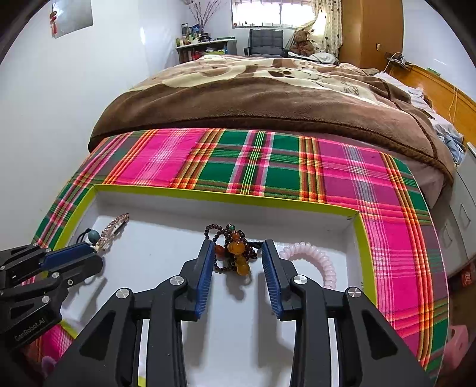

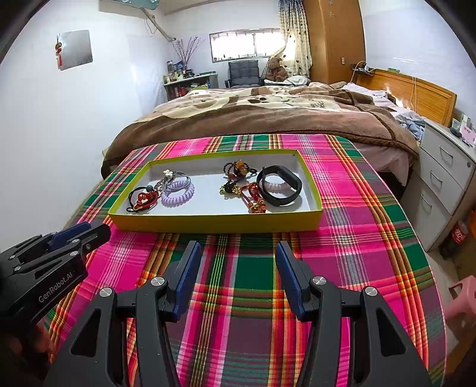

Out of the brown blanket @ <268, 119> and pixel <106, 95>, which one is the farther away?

Pixel <106, 95>.

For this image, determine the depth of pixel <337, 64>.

57.5 inches.

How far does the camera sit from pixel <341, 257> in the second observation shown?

6.6 inches.

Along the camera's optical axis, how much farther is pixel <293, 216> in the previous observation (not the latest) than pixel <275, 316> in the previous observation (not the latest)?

1.3 inches.

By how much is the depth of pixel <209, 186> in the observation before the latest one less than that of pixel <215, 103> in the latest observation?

31.2 inches.

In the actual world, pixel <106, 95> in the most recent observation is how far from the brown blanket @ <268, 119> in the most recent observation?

63.8 inches.

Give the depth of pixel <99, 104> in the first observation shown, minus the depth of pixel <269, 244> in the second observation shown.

33.4 inches.

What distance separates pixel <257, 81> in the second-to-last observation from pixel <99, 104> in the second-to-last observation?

52.7 inches.

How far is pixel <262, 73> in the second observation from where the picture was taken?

89.3 inches.

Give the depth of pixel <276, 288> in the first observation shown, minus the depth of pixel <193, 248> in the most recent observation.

-1.1 inches.

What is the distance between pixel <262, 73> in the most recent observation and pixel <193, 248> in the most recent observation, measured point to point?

115.4 inches.

